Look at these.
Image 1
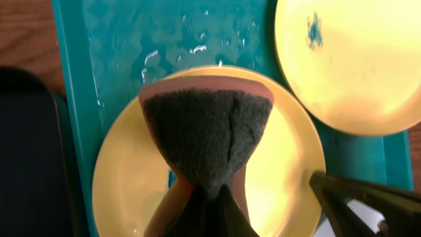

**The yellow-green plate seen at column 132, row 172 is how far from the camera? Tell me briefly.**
Looks like 16.6 cm.

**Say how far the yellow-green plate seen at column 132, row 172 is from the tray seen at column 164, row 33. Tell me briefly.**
~11.6 cm

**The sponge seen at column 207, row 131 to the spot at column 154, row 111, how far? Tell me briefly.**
The distance is about 2.4 cm.

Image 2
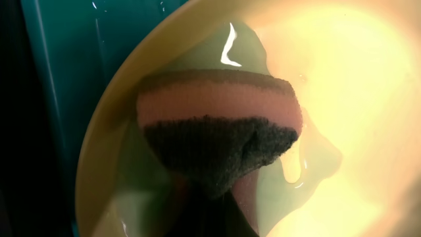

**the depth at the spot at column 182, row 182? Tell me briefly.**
Maybe 9.0 cm.

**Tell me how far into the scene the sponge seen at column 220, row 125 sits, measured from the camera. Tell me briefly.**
Close to 7.4 cm.

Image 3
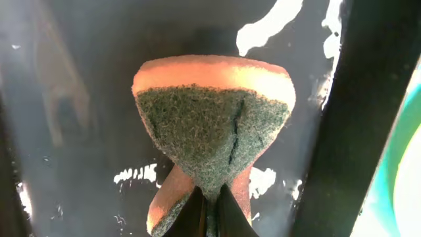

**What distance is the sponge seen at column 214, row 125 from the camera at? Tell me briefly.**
I'd say 6.8 cm.

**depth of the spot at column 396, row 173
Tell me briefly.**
That's 13.0 cm.

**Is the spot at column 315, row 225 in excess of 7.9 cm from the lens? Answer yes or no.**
yes

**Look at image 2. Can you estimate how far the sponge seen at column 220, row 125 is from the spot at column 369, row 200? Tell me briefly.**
~9.7 cm

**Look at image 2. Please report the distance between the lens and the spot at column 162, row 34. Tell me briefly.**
Estimated at 7.4 cm.

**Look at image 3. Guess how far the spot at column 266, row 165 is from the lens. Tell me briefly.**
Maybe 12.6 cm.

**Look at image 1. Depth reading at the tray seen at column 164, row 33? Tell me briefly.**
Depth: 17.7 cm.

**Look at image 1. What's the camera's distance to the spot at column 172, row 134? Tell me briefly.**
It's 9.2 cm away.

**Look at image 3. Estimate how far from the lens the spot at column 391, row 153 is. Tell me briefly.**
Approximately 12.6 cm.

